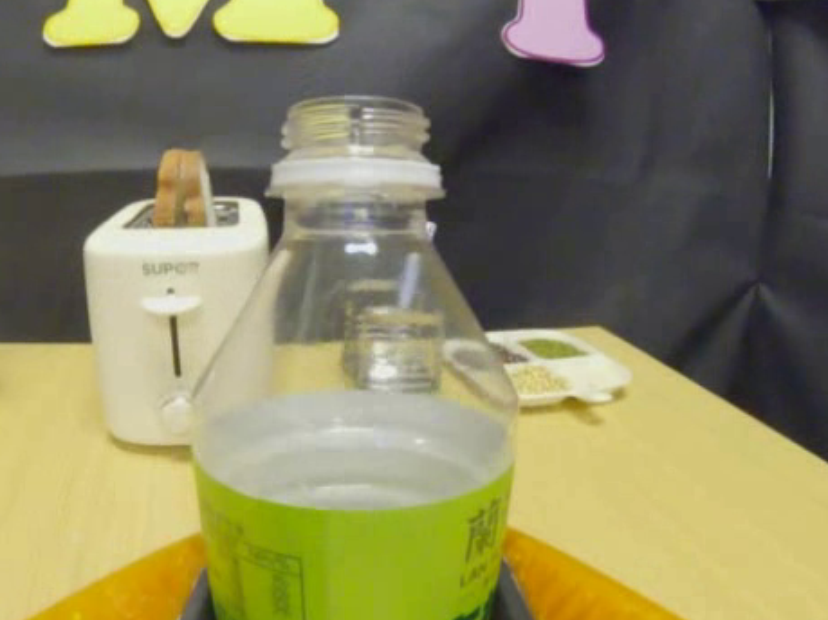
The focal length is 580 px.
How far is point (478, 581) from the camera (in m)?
0.098
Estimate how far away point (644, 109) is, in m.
0.731
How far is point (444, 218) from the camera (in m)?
0.711
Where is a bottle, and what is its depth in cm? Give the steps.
Pixel: (356, 404)
Edges: (193, 454), (511, 454)
Size in the image = 511 - 193 = 318 px
True size: about 5.6 cm
Depth = focal length * true size / size in the image = 580 * 5.6 / 318 = 10.2 cm
